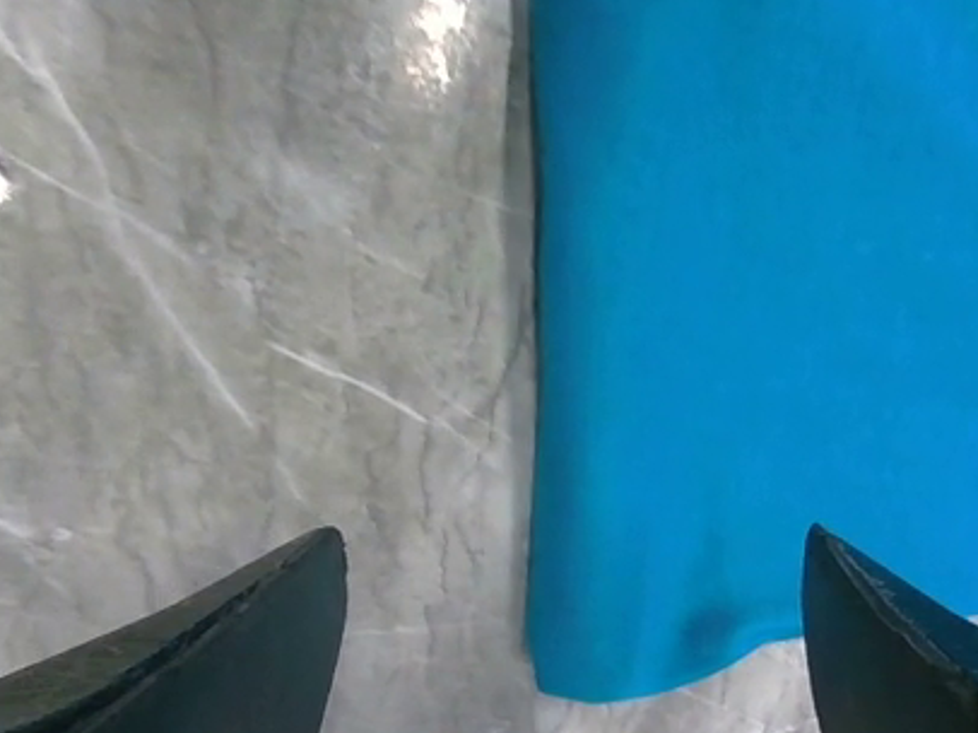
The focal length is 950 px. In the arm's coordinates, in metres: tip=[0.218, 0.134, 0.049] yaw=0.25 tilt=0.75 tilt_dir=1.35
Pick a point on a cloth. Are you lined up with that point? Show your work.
Cloth: at (945, 249)
Where the gripper would land if it went straight down: (492, 485)
Error right in the picture ≈ 0.101 m
Error up in the picture ≈ 0.045 m
Picture right, in the arm's axes = (cos(yaw), sin(yaw)) = (cos(0.25), sin(0.25)) = (0.969, 0.247)
Picture up, in the arm's axes = (-sin(yaw), cos(yaw)) = (-0.247, 0.969)
Move = error right × picture right + error up × picture up = 0.101 × (0.969, 0.247) + 0.045 × (-0.247, 0.969) = (0.087, 0.069) m
Goal = tip + move = (0.218, 0.134) + (0.087, 0.069) = (0.305, 0.203) m
Distance to move = √(0.087² + 0.069²) = 0.111 m
Lined up (within 0.02 m)? 0.111 ≥ 0.02, so no
